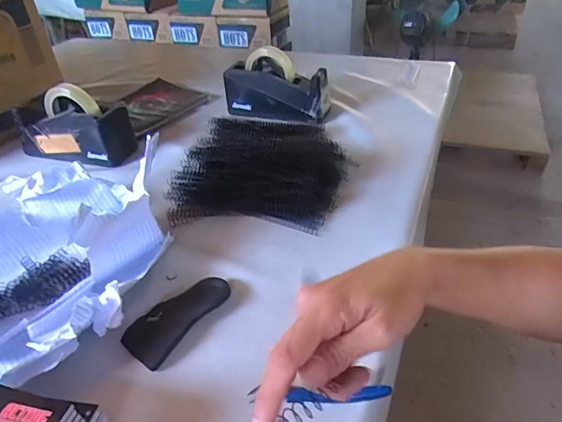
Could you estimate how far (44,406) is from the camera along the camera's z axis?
12.16 inches

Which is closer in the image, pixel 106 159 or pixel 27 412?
pixel 27 412

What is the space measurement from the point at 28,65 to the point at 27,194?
449 mm

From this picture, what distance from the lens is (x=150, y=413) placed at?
0.38 m

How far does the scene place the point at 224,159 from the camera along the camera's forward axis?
0.64 metres

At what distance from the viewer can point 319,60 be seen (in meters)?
1.08

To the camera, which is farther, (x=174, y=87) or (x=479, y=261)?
(x=174, y=87)

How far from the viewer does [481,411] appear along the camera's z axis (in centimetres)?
117.9

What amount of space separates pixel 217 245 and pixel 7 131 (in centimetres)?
54.4

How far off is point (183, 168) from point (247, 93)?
0.26m

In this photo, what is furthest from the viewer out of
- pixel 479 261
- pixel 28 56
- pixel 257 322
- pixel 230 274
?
pixel 28 56

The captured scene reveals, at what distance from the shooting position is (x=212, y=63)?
1104 mm

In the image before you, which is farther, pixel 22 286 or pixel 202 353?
pixel 22 286

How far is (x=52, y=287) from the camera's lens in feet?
1.64

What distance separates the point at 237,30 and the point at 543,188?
4.856 feet

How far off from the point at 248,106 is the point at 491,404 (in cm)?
105.1

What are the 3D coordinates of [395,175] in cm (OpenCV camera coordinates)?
(18.9, -5.8, 69.5)

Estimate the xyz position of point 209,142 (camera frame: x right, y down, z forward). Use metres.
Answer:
(-0.113, -0.108, 0.668)

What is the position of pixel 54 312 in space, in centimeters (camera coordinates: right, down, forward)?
(-23.3, 10.4, 43.4)

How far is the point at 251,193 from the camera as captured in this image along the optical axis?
59.6cm

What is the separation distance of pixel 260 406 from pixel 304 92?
65.1 cm

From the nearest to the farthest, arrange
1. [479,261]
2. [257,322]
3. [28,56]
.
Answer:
[479,261], [257,322], [28,56]

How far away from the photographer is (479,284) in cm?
29.5
